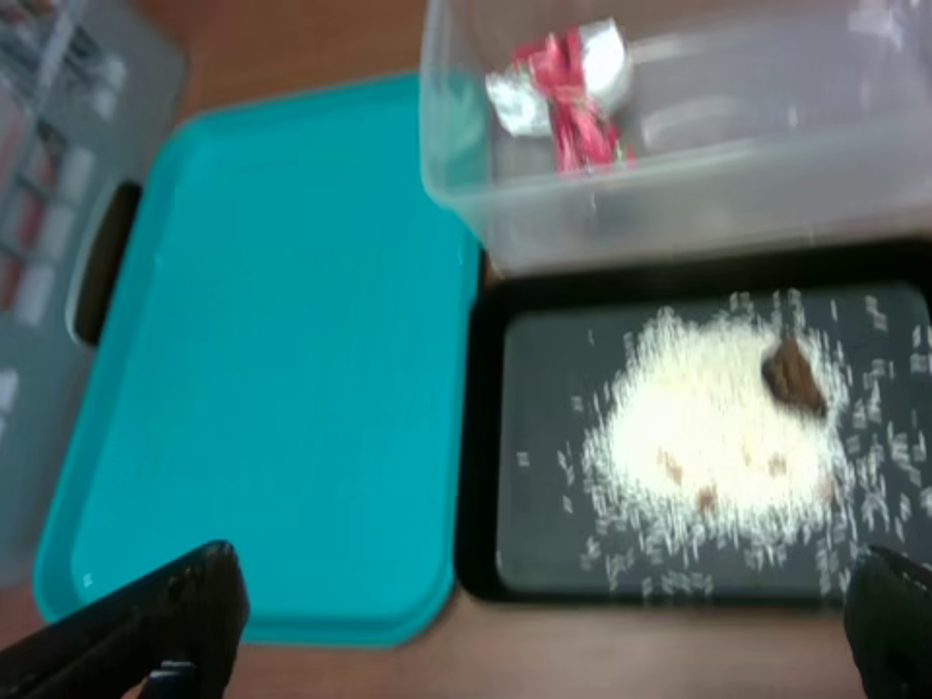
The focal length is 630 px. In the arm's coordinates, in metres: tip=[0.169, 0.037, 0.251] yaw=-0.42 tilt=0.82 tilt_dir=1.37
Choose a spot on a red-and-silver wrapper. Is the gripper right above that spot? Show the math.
Red-and-silver wrapper: at (558, 94)
Spot straight below the gripper: (656, 589)
Error right in the image ~ -0.042 m
Error up in the image ~ 0.298 m
Image right, in the arm's axes = (cos(yaw), sin(yaw)) = (cos(-0.42), sin(-0.42)) = (0.913, -0.408)
Image up, in the arm's axes = (-sin(yaw), cos(yaw)) = (0.408, 0.913)
Move = error right * image right + error up * image up = -0.042 * (0.913, -0.408) + 0.298 * (0.408, 0.913) = (0.083, 0.289) m
New position = tip + move = (0.169, 0.037) + (0.083, 0.289) = (0.252, 0.326) m
Distance to move = sqrt(0.083**2 + 0.289**2) = 0.301 m
Lined up (within 0.02 m)? 0.301 >= 0.02, so no
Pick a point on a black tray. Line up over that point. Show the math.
Black tray: at (925, 265)
Spot straight below the gripper: (656, 589)
Error right in the image ~ 0.156 m
Error up in the image ~ 0.164 m
Image right, in the arm's axes = (cos(yaw), sin(yaw)) = (cos(-0.42), sin(-0.42)) = (0.913, -0.408)
Image up, in the arm's axes = (-sin(yaw), cos(yaw)) = (0.408, 0.913)
Move = error right * image right + error up * image up = 0.156 * (0.913, -0.408) + 0.164 * (0.408, 0.913) = (0.209, 0.086) m
New position = tip + move = (0.169, 0.037) + (0.209, 0.086) = (0.378, 0.123) m
Distance to move = sqrt(0.209**2 + 0.086**2) = 0.226 m
Lined up before the move (within 0.02 m)? 0.226 >= 0.02, so no
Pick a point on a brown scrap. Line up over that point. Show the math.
Brown scrap: at (787, 367)
Spot straight below the gripper: (656, 589)
Error right in the image ~ 0.080 m
Error up in the image ~ 0.116 m
Image right, in the arm's axes = (cos(yaw), sin(yaw)) = (cos(-0.42), sin(-0.42)) = (0.913, -0.408)
Image up, in the arm's axes = (-sin(yaw), cos(yaw)) = (0.408, 0.913)
Move = error right * image right + error up * image up = 0.080 * (0.913, -0.408) + 0.116 * (0.408, 0.913) = (0.120, 0.073) m
New position = tip + move = (0.169, 0.037) + (0.120, 0.073) = (0.289, 0.110) m
Distance to move = sqrt(0.120**2 + 0.073**2) = 0.140 m
Lined up before the move (within 0.02 m)? 0.140 >= 0.02, so no
